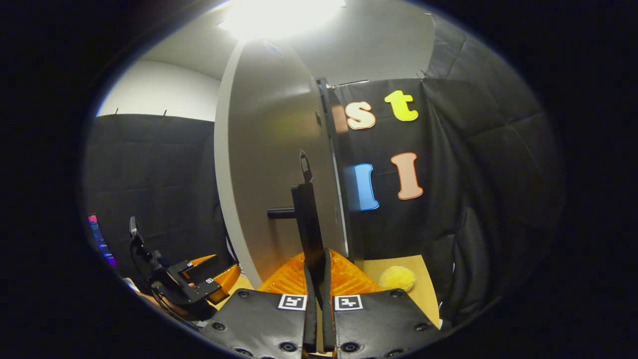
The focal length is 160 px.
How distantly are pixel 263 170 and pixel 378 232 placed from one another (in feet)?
2.993

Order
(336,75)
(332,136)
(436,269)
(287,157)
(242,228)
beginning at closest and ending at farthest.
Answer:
(242,228) < (287,157) < (332,136) < (436,269) < (336,75)

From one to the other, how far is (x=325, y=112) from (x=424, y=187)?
819mm

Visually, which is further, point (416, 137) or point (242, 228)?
point (416, 137)

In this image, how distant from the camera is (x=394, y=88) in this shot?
845 mm

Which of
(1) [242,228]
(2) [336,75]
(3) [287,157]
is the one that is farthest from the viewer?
(2) [336,75]

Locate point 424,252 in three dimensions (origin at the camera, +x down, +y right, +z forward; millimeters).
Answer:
(506, 681, 772)

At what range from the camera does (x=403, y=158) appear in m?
0.835

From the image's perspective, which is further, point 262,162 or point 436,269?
point 436,269

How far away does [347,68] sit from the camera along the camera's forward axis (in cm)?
98.1

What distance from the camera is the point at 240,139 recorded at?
9.4 cm

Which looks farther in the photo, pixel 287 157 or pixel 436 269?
pixel 436 269

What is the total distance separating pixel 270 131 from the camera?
12.8 cm

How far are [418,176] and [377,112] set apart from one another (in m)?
0.520

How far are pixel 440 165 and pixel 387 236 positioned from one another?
59.0 centimetres

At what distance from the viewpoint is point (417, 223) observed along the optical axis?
2.644ft

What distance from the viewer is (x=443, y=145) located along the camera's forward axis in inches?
28.71

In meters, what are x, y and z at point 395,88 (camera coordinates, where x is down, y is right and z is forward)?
(-0.773, 0.539, 0.842)

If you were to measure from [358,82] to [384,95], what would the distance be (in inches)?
9.57

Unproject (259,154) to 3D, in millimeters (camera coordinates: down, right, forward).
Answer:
(-25, -46, 113)

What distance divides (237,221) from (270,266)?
4.7 centimetres

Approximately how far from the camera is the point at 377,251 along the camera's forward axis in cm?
86.3

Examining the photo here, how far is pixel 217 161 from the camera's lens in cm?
8.5
